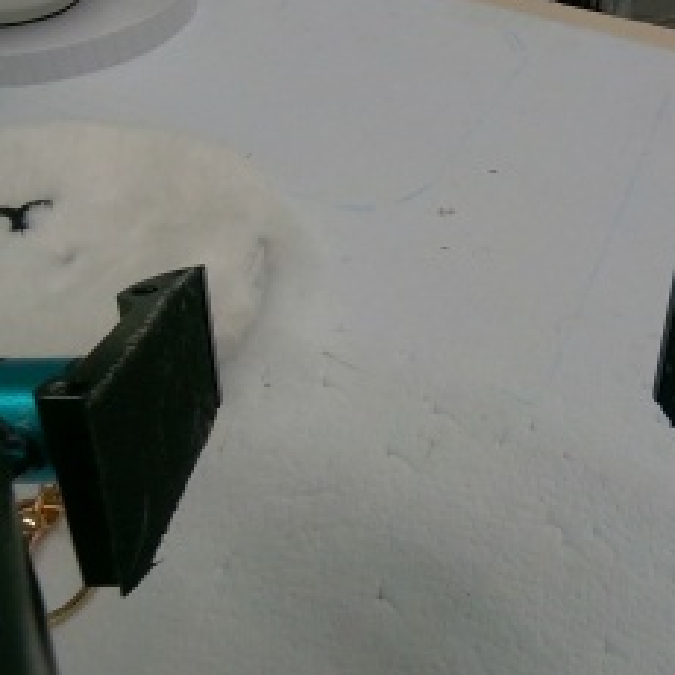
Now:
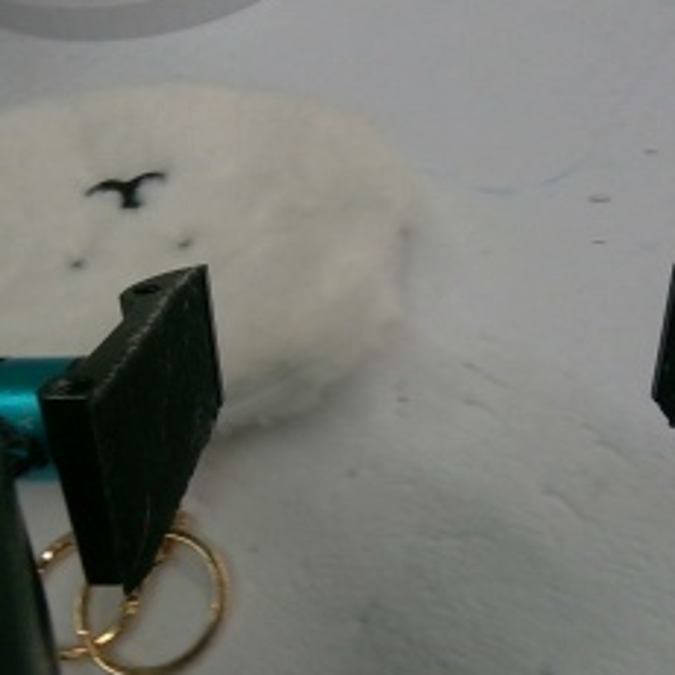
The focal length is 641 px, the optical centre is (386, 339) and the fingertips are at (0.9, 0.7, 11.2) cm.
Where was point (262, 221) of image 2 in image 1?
[138, 237]
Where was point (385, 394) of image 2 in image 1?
[253, 382]
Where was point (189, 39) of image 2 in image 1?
[78, 85]
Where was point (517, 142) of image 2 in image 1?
[375, 167]
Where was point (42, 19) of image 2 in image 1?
out of view
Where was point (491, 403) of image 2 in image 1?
[344, 384]
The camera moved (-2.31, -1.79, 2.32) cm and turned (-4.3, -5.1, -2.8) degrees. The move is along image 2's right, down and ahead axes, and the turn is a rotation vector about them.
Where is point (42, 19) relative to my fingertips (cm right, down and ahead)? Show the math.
In image 1: out of view, so can't triangulate
Depth by eye ≈ 27.4 cm
Right of the camera ≈ -14.9 cm
Down from the camera ≈ -13.9 cm
Offset = (right, down, depth) − fingertips = (-14.9, -13.9, 27.4) − (0.9, 0.7, 11.2) = (-15.8, -14.6, 16.2) cm
Between the fingers? no
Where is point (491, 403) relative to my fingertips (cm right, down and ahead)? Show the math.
In image 1: (344, 384)
Lens distortion: small
With the camera's turn undone = (344, 384) rotated by (4.3, 5.1, 2.8) degrees = (400, 335)
Disparity in x = 400 − 491 = -91 px
Pixels from centre = 400 − 386 = 14 px
Depth = (focal length × move right − pixels from centre × move ahead) ÷ disparity = (641 × (-2.31) − 14 × 2.32) ÷ (-91) = (-1480.71 − 32.48) ÷ (-91) = -1513.19 ÷ (-91) = 16.6 cm
Right of the camera = (x − centre x) × depth ÷ focal length = (491 − 386) × 16.6 ÷ 641 = 2.7 cm
Down from the camera = (y − centre y) × depth ÷ focal length = (403 − 339) × 16.6 ÷ 641 = 1.7 cm
Offset = (right, down, depth) − fingertips = (2.7, 1.7, 16.6) − (0.9, 0.7, 11.2) = (1.8, 1.0, 5.4) cm
Between the fingers? no
